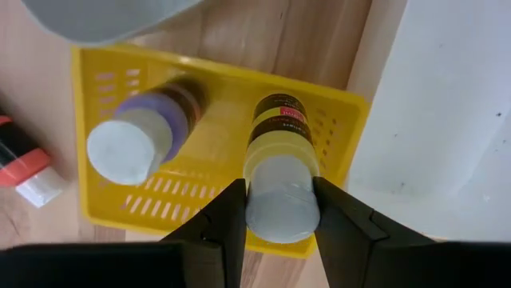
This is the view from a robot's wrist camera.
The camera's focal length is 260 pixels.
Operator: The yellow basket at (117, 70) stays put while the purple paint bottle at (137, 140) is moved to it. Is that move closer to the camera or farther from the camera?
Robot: farther
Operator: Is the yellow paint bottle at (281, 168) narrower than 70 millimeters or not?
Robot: Yep.
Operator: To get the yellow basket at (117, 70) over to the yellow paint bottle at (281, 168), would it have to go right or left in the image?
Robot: right
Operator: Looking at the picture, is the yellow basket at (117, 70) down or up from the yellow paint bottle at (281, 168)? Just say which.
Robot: up
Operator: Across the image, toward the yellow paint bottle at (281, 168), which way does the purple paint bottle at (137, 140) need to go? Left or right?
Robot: right
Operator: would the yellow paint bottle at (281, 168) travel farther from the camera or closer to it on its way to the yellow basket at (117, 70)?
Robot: farther
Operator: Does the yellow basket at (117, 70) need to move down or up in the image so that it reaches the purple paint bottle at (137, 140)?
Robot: down
